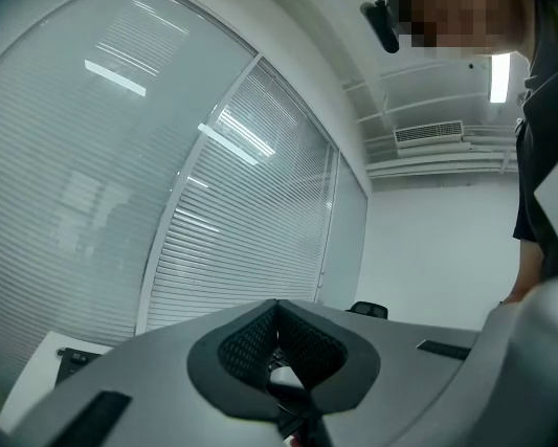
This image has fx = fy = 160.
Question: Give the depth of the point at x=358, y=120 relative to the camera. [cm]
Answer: About 164.7 centimetres

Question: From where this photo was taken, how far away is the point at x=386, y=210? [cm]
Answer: About 192.8 centimetres

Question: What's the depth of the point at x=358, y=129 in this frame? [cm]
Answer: About 184.1 centimetres

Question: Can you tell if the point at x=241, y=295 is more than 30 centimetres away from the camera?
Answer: Yes

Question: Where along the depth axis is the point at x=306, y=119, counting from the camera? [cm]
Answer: About 103.2 centimetres

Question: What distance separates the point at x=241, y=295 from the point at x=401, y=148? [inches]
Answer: About 92.0 inches

